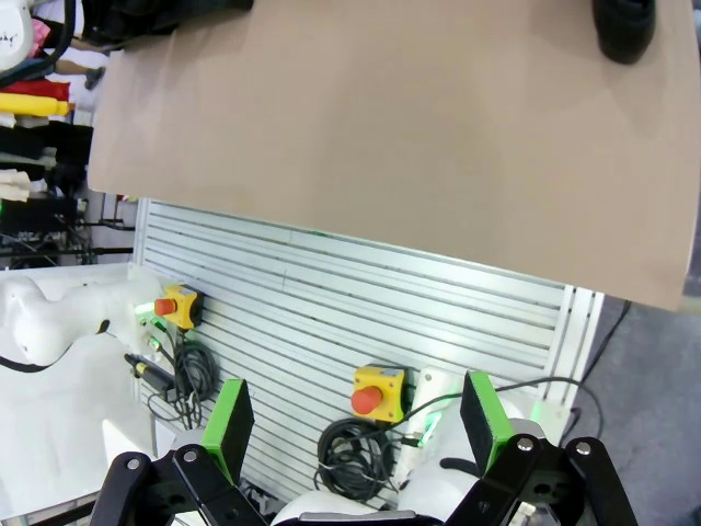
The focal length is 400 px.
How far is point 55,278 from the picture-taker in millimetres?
1125

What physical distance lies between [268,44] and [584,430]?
141.2 centimetres

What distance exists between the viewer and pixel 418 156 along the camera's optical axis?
1.503 ft

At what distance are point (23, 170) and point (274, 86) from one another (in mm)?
1795

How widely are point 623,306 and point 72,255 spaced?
379.4cm

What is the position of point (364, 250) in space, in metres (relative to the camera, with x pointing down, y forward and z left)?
(-0.034, 0.652, -0.020)

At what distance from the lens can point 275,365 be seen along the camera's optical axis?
0.762 meters

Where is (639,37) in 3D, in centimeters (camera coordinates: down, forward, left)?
(-23.4, 27.2, -28.8)

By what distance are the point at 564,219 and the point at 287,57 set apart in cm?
44.8

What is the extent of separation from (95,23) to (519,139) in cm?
81.3

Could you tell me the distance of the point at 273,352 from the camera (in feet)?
2.500

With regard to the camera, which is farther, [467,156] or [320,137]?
[320,137]

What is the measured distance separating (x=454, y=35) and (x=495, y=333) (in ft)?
1.365

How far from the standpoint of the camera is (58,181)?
2582 mm

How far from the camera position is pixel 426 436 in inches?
21.94

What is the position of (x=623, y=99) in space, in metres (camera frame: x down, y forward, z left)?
(-0.190, 0.338, -0.301)

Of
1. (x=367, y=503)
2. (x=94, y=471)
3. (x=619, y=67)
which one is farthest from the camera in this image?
(x=94, y=471)

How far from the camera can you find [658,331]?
3.279ft

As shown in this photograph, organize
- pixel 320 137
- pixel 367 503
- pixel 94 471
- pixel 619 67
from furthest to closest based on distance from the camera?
pixel 94 471, pixel 367 503, pixel 320 137, pixel 619 67

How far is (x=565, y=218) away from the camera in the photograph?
1.265 feet

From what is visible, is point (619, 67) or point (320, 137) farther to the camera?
point (320, 137)

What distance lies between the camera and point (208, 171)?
2.048 feet

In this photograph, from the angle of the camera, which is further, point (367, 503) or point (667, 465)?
point (667, 465)
